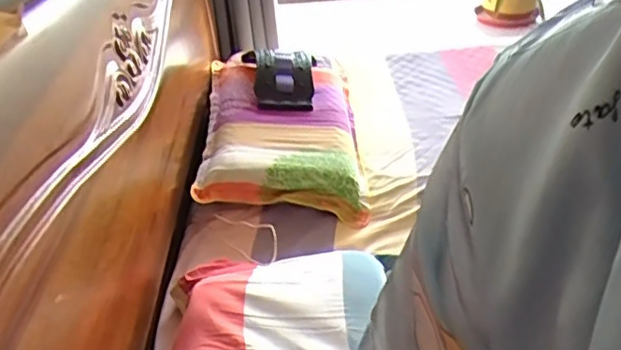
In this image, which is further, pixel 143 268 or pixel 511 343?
pixel 143 268

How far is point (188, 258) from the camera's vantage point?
4.415 ft

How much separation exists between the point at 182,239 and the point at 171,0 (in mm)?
572

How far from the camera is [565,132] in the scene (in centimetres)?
19.8

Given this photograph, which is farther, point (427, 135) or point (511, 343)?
point (427, 135)

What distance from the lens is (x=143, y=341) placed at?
1069 mm

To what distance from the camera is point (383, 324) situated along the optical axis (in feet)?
1.067

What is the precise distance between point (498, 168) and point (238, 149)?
130.3 cm

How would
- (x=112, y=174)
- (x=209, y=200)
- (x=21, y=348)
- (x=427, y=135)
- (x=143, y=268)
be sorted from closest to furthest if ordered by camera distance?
(x=21, y=348) → (x=112, y=174) → (x=143, y=268) → (x=209, y=200) → (x=427, y=135)

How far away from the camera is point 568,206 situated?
0.648 ft

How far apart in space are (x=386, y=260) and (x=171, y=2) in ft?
2.587

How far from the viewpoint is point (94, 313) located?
852 mm

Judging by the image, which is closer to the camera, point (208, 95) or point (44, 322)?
point (44, 322)

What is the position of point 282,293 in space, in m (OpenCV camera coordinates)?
(-0.048, 0.205, 1.076)

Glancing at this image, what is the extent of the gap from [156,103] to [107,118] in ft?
0.893

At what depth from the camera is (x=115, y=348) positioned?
3.012 ft

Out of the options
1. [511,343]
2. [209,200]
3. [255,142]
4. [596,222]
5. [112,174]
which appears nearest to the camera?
[596,222]

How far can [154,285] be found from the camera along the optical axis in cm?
117.0

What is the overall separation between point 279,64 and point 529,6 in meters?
1.400

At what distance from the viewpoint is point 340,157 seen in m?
1.501

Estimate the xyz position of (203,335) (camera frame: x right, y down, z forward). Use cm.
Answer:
(-16.6, 24.8, 96.0)

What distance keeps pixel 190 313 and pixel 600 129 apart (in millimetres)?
908

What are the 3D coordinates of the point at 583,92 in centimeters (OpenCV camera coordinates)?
(8.7, -2.6, 19.7)
